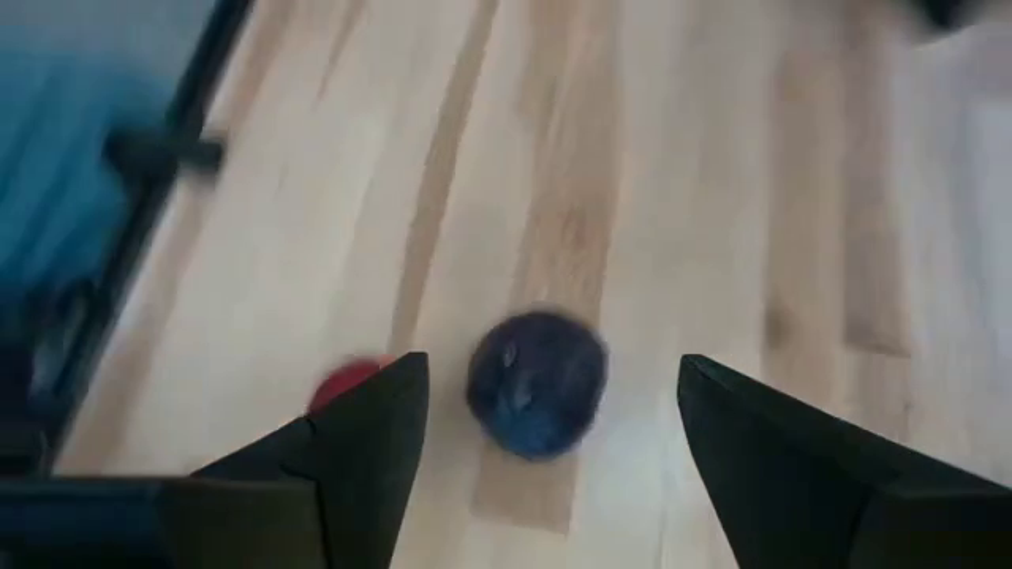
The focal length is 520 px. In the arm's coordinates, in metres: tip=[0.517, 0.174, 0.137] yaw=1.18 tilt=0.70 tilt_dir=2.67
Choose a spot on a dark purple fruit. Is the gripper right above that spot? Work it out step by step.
Dark purple fruit: at (538, 384)
Where the gripper would land: (516, 417)
Error right in the image ≈ 0.008 m
Error up in the image ≈ 0.012 m
Image right, in the arm's axes = (cos(yaw), sin(yaw)) = (cos(1.18), sin(1.18)) = (0.381, 0.925)
Image up, in the arm's axes = (-sin(yaw), cos(yaw)) = (-0.925, 0.381)
Move = error right * image right + error up * image up = 0.008 * (0.381, 0.925) + 0.012 * (-0.925, 0.381) = (-0.008, 0.012) m
Target = tip + move = (0.517, 0.174) + (-0.008, 0.012) = (0.509, 0.186) m
Distance to move = sqrt((-0.008)^2 + 0.012^2) = 0.014 m
Lined up (within 0.02 m)? 0.014 < 0.02, so yes
